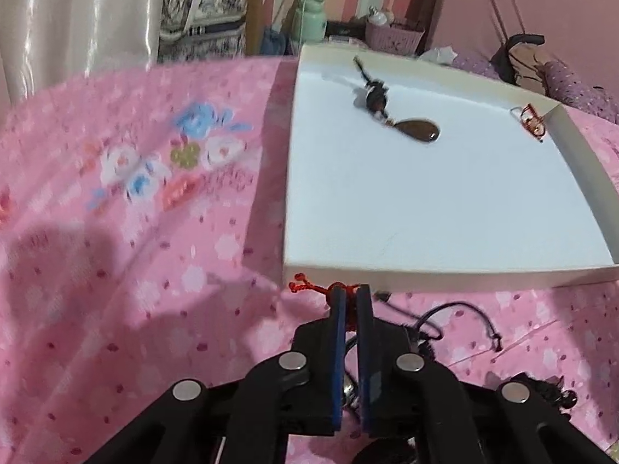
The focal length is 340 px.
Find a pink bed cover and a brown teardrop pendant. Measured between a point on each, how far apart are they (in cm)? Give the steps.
Pink bed cover: at (108, 250), depth ≈ 16.8 cm
Brown teardrop pendant: at (421, 129), depth ≈ 29.1 cm
Gap in the image plane ≈ 23.3 cm
Depth gap = 29.1 - 16.8 = 12.3 cm
Distance = √(gap in the image plane² + depth gap²) = √(23.3² + 12.3²) = 26.3 cm
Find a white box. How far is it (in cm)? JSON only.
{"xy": [485, 208], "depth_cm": 26.3}
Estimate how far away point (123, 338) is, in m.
0.144
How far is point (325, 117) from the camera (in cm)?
28.9
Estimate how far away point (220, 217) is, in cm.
20.4
